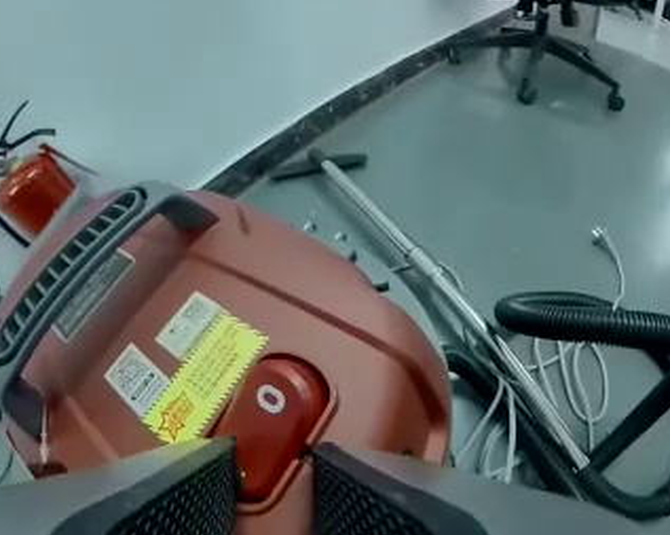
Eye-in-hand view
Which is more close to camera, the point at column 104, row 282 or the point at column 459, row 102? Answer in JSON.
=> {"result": "point at column 104, row 282"}
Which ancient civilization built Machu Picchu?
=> Machu Picchu was built by the Inca.
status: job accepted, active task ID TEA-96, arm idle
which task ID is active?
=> The active task ID is TEA-96.
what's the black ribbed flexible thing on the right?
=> a vacuum hose
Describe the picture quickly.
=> A gripper is over the top of a red vacuum cleaner, with its hose, metal wand and cord lying on a grey floor and an office chair base in the background.
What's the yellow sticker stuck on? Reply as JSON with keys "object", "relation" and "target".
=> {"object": "yellow sticker", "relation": "on", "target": "red vacuum cleaner"}
